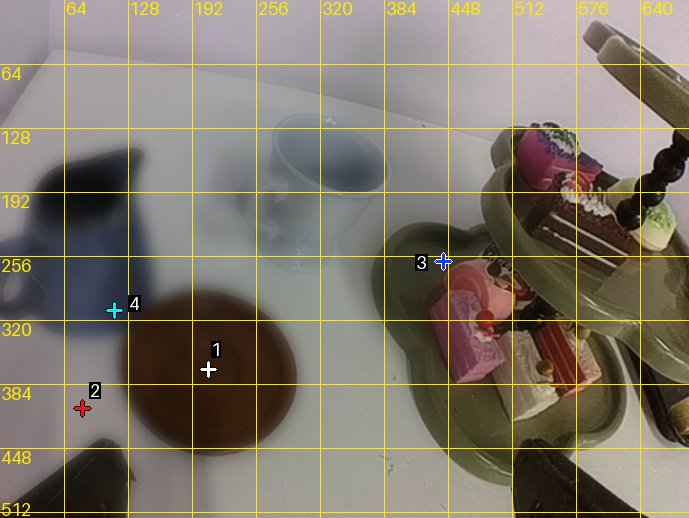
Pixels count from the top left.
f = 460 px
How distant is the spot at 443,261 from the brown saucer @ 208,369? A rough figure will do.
Somewhere around 25 cm.
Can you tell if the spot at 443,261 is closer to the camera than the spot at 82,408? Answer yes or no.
no
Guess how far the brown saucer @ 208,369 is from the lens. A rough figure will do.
It's about 27 cm away.
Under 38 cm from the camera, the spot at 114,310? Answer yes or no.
yes
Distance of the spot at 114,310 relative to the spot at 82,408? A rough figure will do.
6 cm
